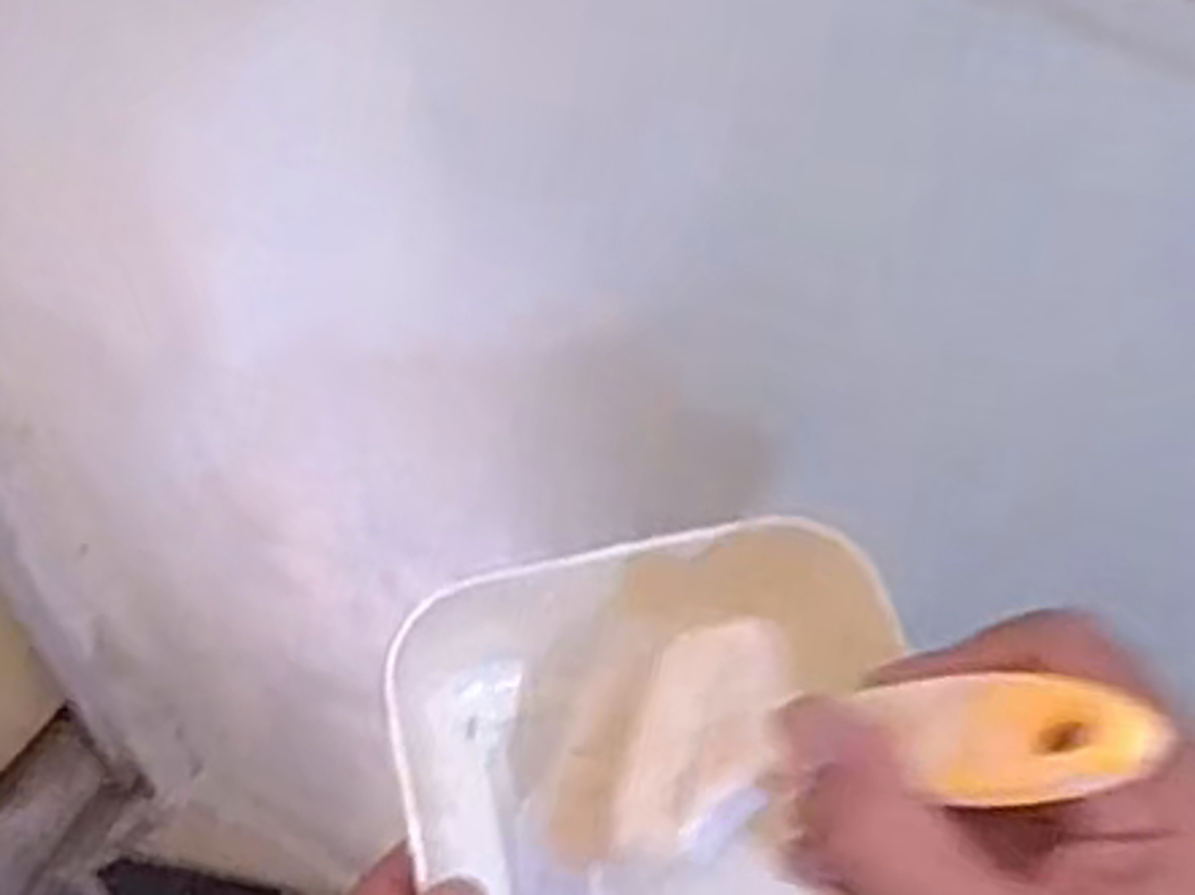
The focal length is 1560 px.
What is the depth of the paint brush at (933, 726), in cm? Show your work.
Edges: (606, 807), (1175, 729)
Physical size across the line of sight ≈ 12.2 cm
Size in the image = √((1175 - 606)² + (807 - 729)²) = 574 px
Distance from the camera = focal length · physical size / size in the image = 1560 · 12.2 / 574 = 33.2 cm
